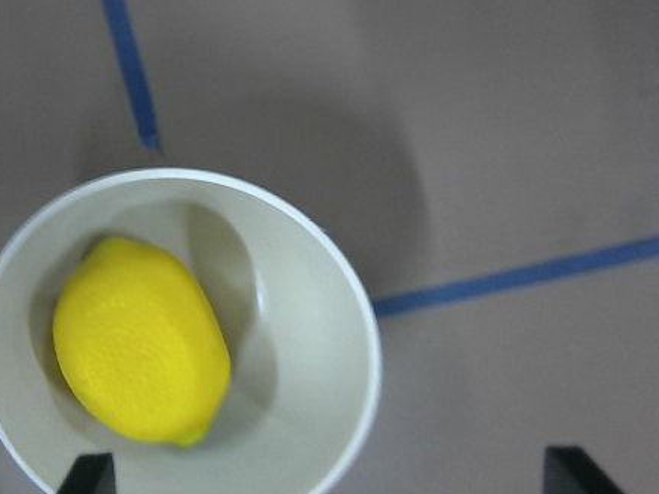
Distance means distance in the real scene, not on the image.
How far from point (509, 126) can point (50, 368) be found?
8.62 inches

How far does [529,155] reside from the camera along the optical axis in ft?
1.012

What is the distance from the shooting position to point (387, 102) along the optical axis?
30.1 centimetres

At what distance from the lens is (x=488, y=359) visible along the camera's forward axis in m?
0.336

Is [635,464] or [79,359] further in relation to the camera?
[635,464]

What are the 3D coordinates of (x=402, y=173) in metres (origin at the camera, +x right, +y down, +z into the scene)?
(0.032, -0.032, 0.310)

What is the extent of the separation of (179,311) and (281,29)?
0.124m

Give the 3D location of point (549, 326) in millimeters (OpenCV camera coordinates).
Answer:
(99, 36, 331)

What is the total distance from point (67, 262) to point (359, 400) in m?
0.130

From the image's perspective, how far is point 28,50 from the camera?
291 millimetres

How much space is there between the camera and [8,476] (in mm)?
352

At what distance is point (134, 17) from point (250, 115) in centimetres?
6.4

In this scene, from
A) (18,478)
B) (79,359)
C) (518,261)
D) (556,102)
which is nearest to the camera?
(79,359)

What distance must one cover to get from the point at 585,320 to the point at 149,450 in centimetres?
20.4

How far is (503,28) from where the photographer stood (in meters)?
0.293

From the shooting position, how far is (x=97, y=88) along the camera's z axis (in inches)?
11.69

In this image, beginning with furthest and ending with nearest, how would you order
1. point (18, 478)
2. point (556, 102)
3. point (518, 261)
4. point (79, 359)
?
point (18, 478) > point (518, 261) > point (556, 102) > point (79, 359)

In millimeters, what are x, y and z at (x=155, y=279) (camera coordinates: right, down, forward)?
(-68, 13, 272)

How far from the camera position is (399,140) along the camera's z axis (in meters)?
0.306

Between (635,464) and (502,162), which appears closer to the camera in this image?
(502,162)

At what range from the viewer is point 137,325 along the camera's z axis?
26.8cm

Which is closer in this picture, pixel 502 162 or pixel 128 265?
pixel 128 265

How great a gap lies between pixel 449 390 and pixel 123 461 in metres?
0.151
